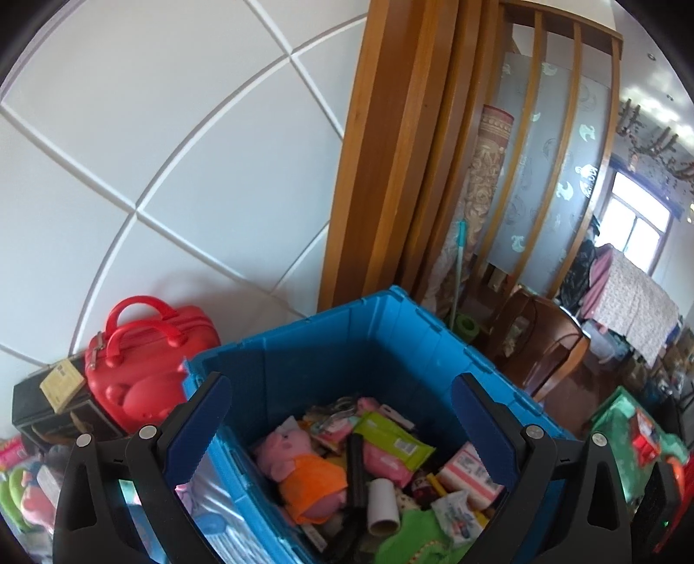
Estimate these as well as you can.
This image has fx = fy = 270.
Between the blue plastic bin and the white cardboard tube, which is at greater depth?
blue plastic bin

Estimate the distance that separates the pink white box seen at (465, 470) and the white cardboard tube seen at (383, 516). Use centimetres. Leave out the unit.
17.2

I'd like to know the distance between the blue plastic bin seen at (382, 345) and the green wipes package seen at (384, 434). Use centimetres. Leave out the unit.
19.0

